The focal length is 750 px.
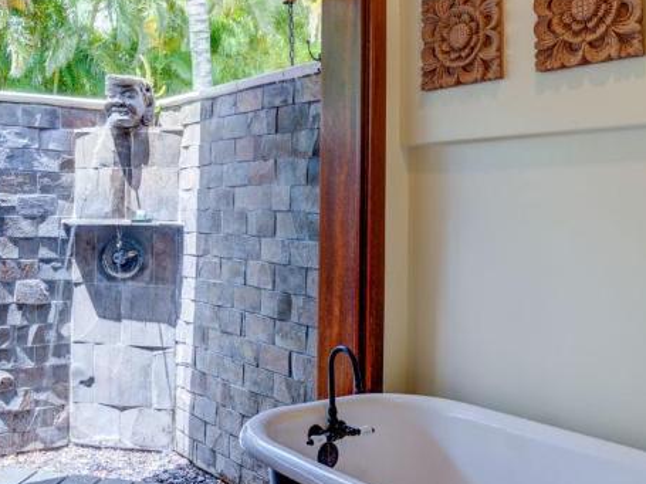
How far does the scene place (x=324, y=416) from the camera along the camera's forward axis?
7.13ft

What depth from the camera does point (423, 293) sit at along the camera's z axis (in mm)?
2541

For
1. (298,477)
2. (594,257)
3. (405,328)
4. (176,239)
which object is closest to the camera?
(298,477)

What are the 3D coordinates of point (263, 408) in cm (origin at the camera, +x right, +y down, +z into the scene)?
(-27, 72, 331)

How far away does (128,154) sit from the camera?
13.2ft

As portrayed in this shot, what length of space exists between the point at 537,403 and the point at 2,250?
2868mm

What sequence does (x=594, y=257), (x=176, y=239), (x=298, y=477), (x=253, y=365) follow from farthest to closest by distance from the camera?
(x=176, y=239) > (x=253, y=365) > (x=594, y=257) > (x=298, y=477)

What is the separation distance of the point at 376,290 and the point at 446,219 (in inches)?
12.6

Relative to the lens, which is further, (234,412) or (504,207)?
(234,412)

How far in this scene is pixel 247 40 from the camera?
1043 cm

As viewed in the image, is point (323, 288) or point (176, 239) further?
point (176, 239)

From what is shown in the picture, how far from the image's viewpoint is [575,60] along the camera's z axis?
6.65 ft

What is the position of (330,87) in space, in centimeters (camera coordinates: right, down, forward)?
(2, -54, 256)

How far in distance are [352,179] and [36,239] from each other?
227cm

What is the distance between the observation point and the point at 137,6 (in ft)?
32.7

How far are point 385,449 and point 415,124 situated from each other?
3.34 ft

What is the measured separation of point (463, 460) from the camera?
2.17m

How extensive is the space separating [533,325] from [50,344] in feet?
9.20

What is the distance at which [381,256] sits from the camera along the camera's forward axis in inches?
98.0

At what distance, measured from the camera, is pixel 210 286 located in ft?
12.1

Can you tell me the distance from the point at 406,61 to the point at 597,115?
0.71 meters

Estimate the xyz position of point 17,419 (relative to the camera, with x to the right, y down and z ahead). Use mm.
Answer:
(-1650, 955, 3944)
